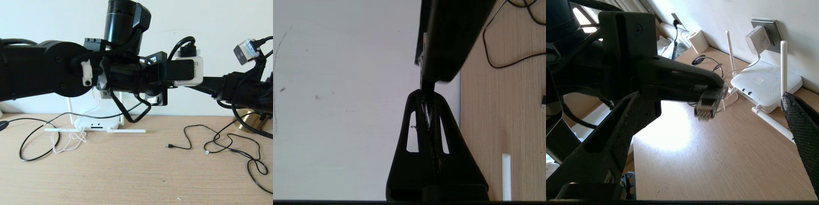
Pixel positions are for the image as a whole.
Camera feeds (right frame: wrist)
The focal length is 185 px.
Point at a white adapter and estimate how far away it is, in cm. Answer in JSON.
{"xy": [758, 40], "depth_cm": 45.0}
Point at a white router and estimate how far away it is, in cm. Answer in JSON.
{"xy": [766, 83], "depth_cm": 49.0}
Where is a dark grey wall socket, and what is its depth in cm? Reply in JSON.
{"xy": [771, 28], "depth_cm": 42.4}
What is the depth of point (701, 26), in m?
0.956
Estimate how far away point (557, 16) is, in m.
0.170
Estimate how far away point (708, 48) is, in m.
1.032
